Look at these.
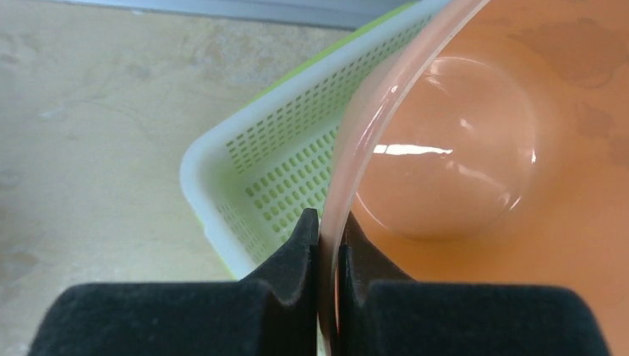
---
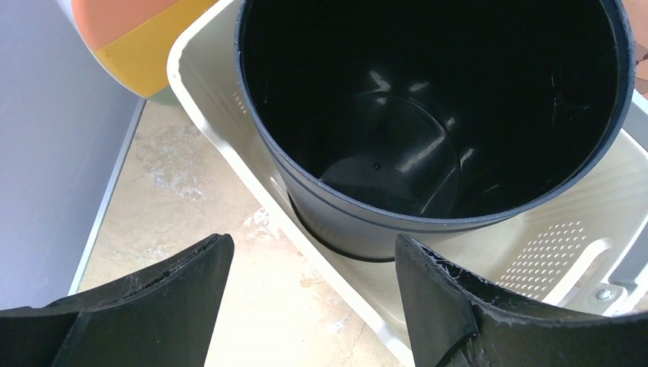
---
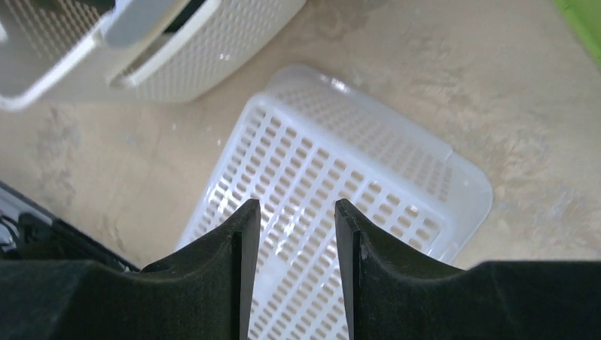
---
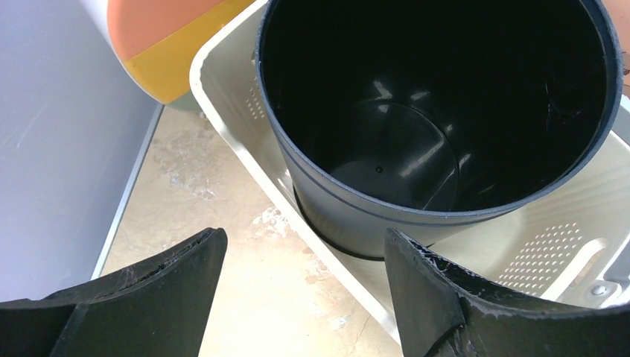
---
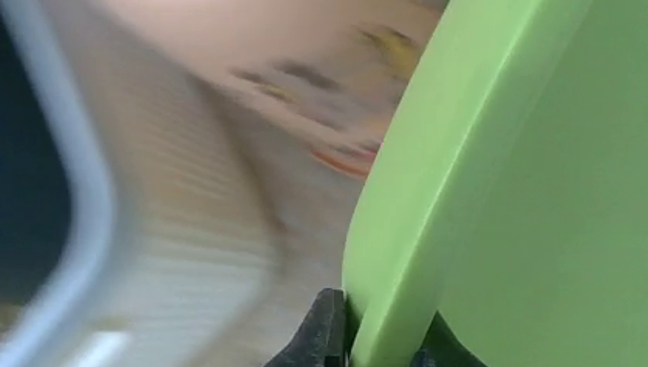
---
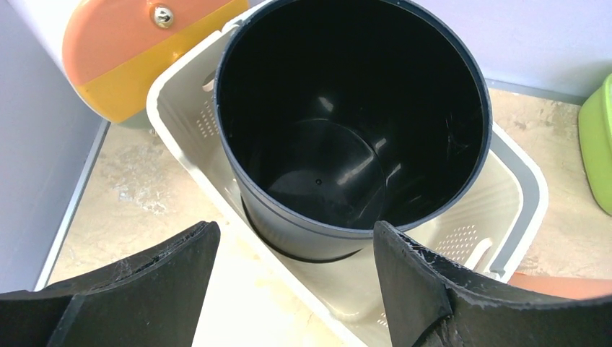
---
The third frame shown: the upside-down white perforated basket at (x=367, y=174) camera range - 0.25 m
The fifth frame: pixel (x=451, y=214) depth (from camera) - 0.11 m
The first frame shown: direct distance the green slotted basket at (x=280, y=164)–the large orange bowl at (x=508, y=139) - 0.25 m
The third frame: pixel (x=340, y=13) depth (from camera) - 0.34 m
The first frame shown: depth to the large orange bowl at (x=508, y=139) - 0.21 m
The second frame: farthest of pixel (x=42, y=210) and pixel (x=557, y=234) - Pixel (x=42, y=210)
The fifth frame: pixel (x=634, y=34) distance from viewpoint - 0.16 m
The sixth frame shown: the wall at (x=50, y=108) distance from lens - 0.43 m
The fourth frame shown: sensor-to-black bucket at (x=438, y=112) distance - 0.42 m
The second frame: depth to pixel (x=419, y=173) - 0.42 m
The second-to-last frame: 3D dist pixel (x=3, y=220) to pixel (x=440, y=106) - 0.34 m
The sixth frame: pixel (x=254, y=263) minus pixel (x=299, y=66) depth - 0.08 m
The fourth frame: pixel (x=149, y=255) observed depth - 0.44 m
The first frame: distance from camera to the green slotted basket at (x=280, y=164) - 0.41 m
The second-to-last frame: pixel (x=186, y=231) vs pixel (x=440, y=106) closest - Pixel (x=440, y=106)
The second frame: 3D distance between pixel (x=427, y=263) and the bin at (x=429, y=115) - 0.36 m
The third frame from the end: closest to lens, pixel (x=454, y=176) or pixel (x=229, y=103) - Pixel (x=229, y=103)
